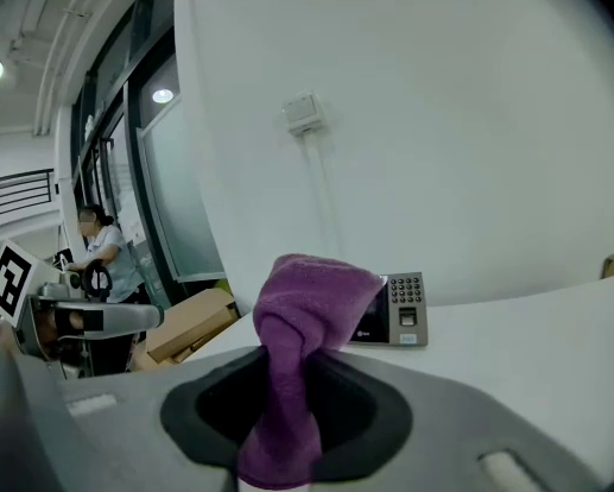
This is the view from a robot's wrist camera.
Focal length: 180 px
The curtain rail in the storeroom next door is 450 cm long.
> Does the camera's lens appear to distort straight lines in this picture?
Yes, with wide-angle, fisheye-like curving.
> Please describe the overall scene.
A gripper holds a bunched purple cloth in front of a white surface, where a grey device with a keypad rests near a plain wall with a switch on it. On the left, a person with dark tied-back hair stands near glass doors, with cardboard and other equipment nearby.
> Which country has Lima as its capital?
Peru
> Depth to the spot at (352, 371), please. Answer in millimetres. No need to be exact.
The depth is 73 mm.
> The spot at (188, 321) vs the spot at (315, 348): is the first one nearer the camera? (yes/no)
No
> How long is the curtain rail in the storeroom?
450 cm
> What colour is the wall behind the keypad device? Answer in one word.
White
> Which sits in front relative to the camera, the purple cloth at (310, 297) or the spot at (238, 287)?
The purple cloth at (310, 297), it seems.
